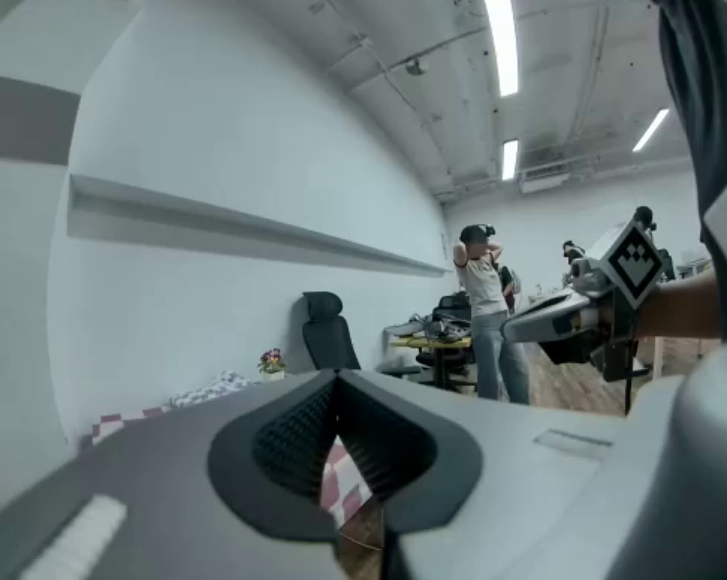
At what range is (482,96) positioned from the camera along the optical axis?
2.025 metres

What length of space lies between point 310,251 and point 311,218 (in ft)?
0.849

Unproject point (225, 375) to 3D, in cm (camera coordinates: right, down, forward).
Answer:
(-53.8, 36.1, 78.5)

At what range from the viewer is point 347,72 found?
155.2cm

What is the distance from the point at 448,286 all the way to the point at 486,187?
2396mm

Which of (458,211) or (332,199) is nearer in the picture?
(332,199)

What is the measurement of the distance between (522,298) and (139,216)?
5.642 m

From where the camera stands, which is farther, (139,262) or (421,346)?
(421,346)

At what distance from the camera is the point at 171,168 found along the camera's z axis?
0.530 metres

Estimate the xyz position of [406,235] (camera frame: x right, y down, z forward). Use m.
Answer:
(0.488, -0.606, 2.478)

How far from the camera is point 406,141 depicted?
2.779 metres

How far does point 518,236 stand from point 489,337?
159.88 inches

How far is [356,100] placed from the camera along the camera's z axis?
1.938m

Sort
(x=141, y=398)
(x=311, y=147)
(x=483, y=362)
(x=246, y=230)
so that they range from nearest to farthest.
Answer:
(x=141, y=398) < (x=246, y=230) < (x=311, y=147) < (x=483, y=362)

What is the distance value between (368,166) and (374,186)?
195mm

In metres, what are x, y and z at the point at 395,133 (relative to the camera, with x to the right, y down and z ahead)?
(0.487, -2.081, 2.600)

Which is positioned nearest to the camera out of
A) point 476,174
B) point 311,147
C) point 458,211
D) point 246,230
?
point 246,230

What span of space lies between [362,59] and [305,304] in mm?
2190

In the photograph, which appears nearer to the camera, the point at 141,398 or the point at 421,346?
the point at 141,398

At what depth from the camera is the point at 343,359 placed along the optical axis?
1.288m

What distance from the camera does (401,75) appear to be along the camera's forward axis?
1.700 m

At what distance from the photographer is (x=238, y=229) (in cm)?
93.5

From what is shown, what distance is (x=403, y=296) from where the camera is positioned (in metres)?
2.613
